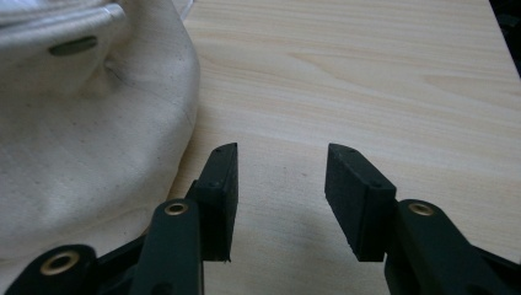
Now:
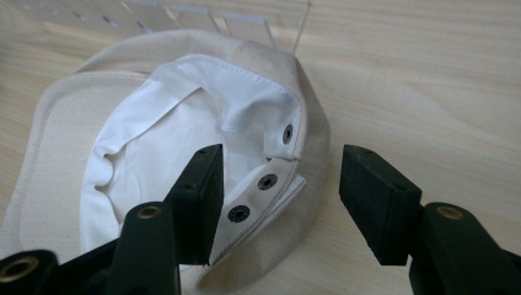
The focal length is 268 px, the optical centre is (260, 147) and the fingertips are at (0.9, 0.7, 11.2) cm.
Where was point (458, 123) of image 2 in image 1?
[341, 82]
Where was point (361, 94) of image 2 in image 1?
[244, 62]
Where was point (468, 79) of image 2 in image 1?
[342, 50]
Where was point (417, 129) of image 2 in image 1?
[303, 89]
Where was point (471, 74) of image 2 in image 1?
[343, 47]
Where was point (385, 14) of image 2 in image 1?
[263, 8]
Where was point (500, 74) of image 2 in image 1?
[367, 47]
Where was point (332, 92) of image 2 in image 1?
[213, 62]
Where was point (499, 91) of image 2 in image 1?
[369, 58]
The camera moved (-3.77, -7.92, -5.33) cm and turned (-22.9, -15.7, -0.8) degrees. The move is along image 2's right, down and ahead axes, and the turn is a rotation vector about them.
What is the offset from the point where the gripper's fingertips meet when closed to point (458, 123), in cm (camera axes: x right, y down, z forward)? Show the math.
Same point in image 1: (341, 82)
Lens distortion: small
Corrected for the turn = (341, 82) rotated by (22.9, 15.7, 0.8) degrees = (466, -73)
Shift in y = -73 − 123 = -196 px
Pixels from centre = -73 − 147 = -220 px
Depth = (focal length × move down − pixels from centre × move ahead) ÷ shift = (268 × (-7.92) − (-220) × (-5.33)) ÷ (-196) = (-2122.56 − 1172.6) ÷ (-196) = -3295.16 ÷ (-196) = 16.8 cm
Right of the camera ≈ 12.6 cm
Down from the camera ≈ -1.5 cm
From the fingertips = (right, down, depth) − fingertips = (12.6, -1.5, 16.8) − (0.9, 0.7, 11.2) = (11.7, -2.2, 5.6) cm
Between the fingers? no
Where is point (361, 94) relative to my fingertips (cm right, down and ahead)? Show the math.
Same point in image 1: (244, 62)
Lens distortion: small
Corrected for the turn = (244, 62) rotated by (22.9, 15.7, 0.8) degrees = (327, -87)
Shift in y = -87 − 94 = -181 px
Pixels from centre = -87 − 147 = -234 px
Depth = (focal length × move down − pixels from centre × move ahead) ÷ shift = (268 × (-7.92) − (-234) × (-5.33)) ÷ (-181) = (-2122.56 − 1247.22) ÷ (-181) = -3369.78 ÷ (-181) = 18.6 cm
Right of the camera = (x − centre x) × depth ÷ focal length = (361 − 260) × 18.6 ÷ 268 = 7.0 cm
Down from the camera = (y − centre y) × depth ÷ focal length = (94 − 147) × 18.6 ÷ 268 = -3.7 cm
From the fingertips = (right, down, depth) − fingertips = (7.0, -3.7, 18.6) − (0.9, 0.7, 11.2) = (6.1, -4.4, 7.4) cm
Between the fingers? no
